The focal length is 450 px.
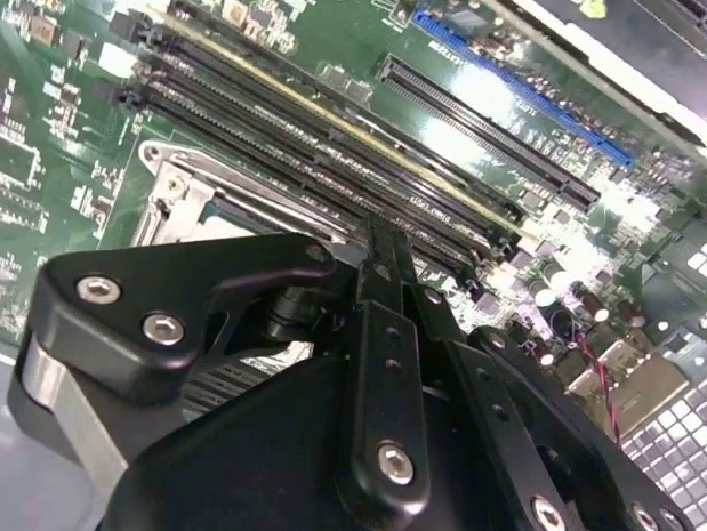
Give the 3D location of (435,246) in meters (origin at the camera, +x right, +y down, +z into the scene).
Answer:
(0.033, -0.008, 0.183)

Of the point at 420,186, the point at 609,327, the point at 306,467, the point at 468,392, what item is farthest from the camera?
the point at 609,327

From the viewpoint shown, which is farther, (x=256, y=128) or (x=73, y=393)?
(x=256, y=128)

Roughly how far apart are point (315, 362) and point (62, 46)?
0.478 feet

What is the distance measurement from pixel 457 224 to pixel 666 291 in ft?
0.306

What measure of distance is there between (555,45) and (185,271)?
0.082 metres

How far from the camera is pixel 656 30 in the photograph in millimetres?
86

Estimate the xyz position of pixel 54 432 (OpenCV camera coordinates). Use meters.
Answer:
(-0.051, 0.028, 0.076)

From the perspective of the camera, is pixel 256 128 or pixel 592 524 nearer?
pixel 592 524

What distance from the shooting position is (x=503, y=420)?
82 millimetres

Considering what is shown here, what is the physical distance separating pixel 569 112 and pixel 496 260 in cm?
5.7

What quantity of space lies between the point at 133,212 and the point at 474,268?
137 millimetres

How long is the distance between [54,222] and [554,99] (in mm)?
189

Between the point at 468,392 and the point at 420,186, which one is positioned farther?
the point at 420,186

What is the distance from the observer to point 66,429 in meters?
0.070

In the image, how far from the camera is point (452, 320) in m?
0.120

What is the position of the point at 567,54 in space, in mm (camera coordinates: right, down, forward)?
(41, -40, 86)

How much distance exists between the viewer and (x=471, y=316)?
0.656ft

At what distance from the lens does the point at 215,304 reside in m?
0.086

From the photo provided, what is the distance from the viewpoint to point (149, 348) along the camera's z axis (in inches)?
2.58

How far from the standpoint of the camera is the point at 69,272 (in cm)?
7.0

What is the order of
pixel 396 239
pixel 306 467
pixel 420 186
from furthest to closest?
pixel 420 186
pixel 396 239
pixel 306 467

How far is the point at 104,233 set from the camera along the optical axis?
182 millimetres
